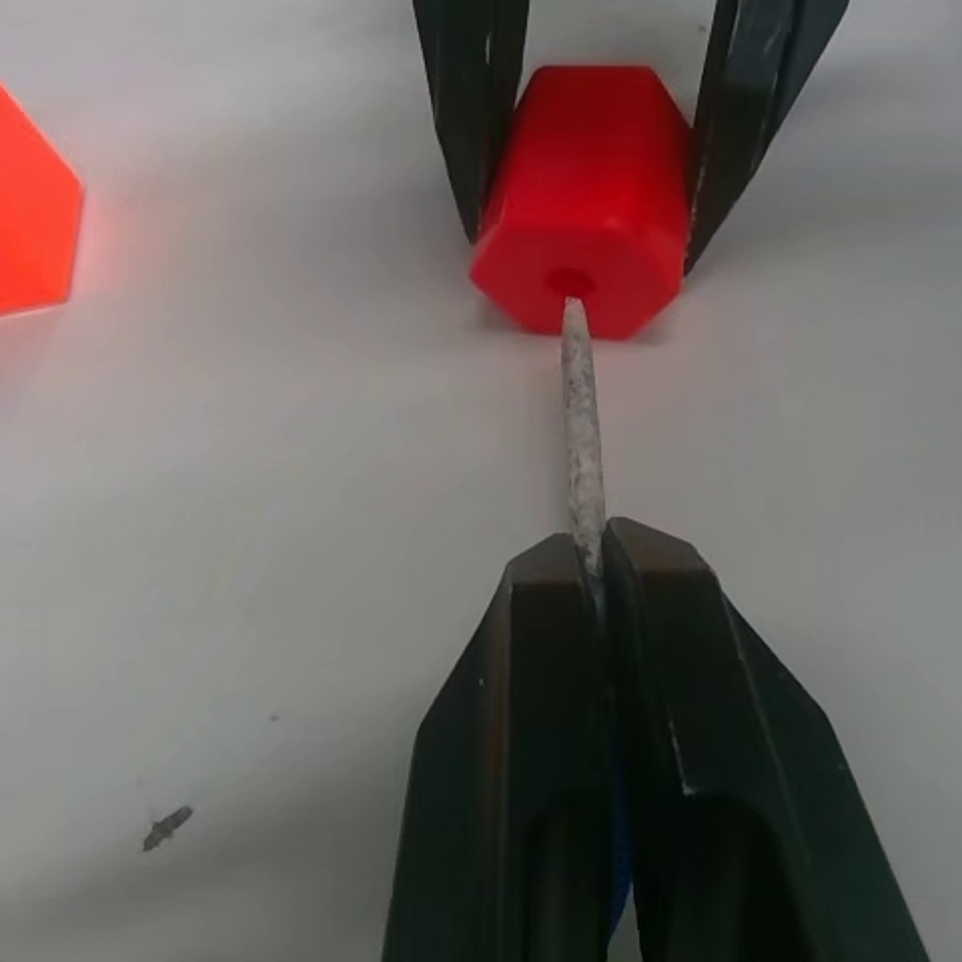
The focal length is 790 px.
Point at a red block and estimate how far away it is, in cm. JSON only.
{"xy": [586, 221], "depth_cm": 10.2}
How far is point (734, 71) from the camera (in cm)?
10.0
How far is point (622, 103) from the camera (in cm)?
10.8
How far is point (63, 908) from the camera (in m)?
0.101
